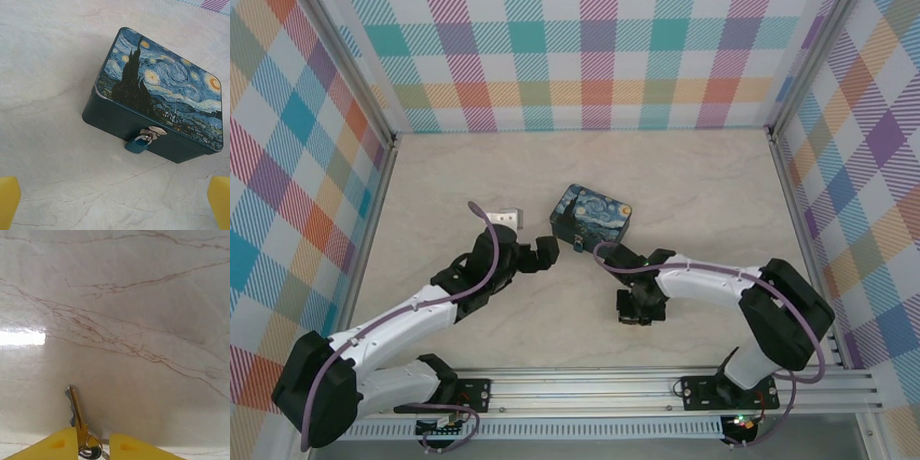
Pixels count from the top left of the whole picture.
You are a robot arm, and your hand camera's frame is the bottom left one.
hand move to the small key at [74, 409] (millimeters)	left 7, then up 13, then forward 4
